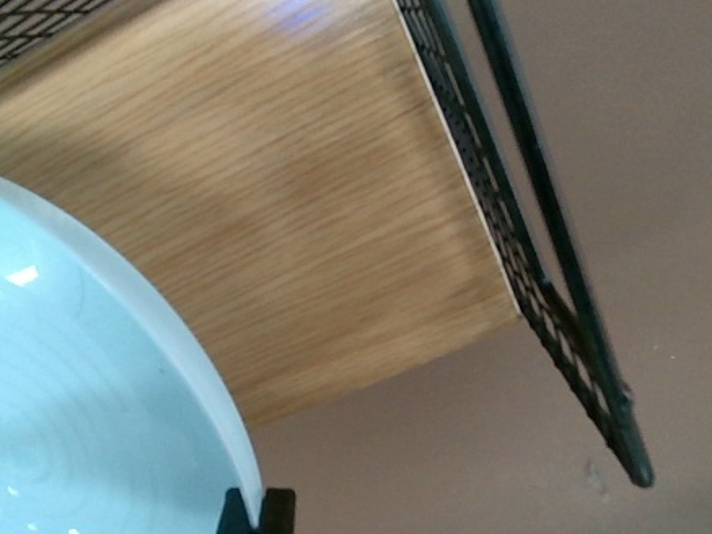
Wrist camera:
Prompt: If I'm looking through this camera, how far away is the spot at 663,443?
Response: 46.7 centimeters

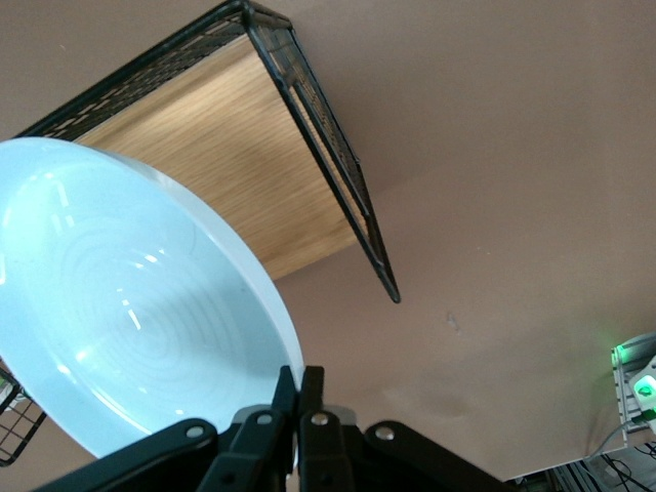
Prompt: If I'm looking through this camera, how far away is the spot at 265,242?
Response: 29.2 centimeters

